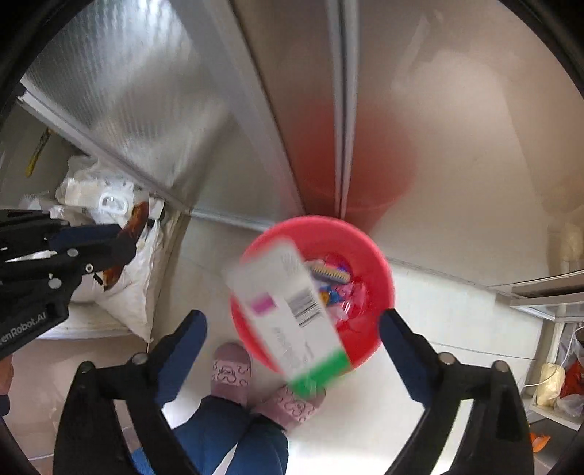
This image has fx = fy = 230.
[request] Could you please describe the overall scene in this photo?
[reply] The view looks down past black gripper parts toward a round red container on a pale tiled floor, with small colourful items inside it and a blurry white and green box with a barcode above it. Shiny metallic panels stand behind it, and a person's feet in pinkish-purple slip-on shoes are visible near the bottom. There are shelf-like areas with assorted items at the left and right sides.
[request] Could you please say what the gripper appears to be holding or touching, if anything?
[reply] Nothing clearly; its jaws look open
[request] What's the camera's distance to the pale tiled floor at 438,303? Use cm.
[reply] 41.8cm.
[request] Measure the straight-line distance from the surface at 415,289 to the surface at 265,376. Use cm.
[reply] 38.7cm.
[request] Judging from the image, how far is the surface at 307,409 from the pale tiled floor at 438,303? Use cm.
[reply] 38.0cm.
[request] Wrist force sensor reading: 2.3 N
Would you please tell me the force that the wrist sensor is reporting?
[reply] 2.3 N
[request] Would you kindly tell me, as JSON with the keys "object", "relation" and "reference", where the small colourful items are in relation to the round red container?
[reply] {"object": "small colourful items", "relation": "in", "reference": "round red container"}
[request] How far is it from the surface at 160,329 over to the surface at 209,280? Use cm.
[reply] 21.0cm.
